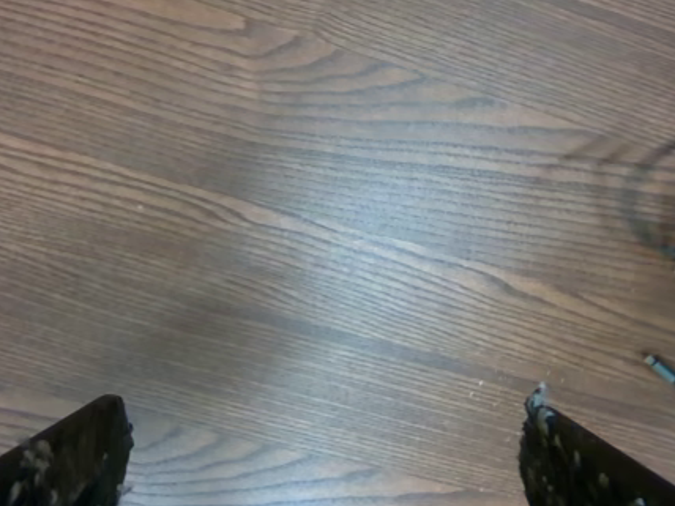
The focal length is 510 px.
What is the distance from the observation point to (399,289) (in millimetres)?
370

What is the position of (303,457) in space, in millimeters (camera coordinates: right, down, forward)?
(-24, 145, 364)

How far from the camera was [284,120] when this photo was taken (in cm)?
35.6

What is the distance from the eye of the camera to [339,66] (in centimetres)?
36.1

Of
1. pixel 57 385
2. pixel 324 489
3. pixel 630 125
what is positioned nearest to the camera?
pixel 57 385

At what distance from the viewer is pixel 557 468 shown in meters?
0.082

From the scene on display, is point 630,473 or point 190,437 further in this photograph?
point 190,437

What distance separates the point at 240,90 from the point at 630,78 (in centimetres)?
29.4

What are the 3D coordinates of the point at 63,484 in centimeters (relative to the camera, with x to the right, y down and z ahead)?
(-3.9, 3.3, 7.3)

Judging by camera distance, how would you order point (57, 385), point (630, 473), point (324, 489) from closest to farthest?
1. point (630, 473)
2. point (57, 385)
3. point (324, 489)

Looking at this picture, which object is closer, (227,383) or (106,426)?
(106,426)

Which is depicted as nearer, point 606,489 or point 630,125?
point 606,489

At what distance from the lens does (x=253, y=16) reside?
0.352m

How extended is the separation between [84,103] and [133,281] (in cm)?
12.4

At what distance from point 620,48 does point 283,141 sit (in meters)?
0.268

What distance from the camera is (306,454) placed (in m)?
0.364

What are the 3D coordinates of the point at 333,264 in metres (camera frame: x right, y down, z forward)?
(-0.003, 0.008, 0.363)

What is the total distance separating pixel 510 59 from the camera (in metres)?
0.377

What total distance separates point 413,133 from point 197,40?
163 mm

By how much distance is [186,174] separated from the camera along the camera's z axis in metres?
0.349

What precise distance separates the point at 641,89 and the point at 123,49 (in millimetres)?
381

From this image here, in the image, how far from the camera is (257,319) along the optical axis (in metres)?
0.357
